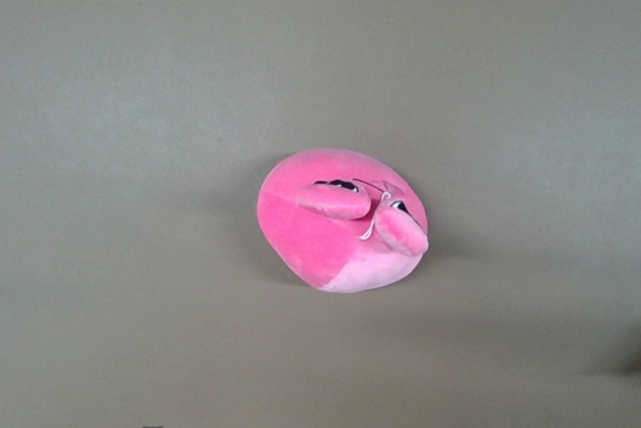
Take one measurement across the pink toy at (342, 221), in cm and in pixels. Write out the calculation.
Actual size ≈ 14.6 cm
Endpoints: (342, 150), (342, 292)
Size in the image = 292 − 150 = 142 px
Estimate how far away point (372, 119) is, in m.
0.55
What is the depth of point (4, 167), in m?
0.56
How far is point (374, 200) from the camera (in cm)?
42.7
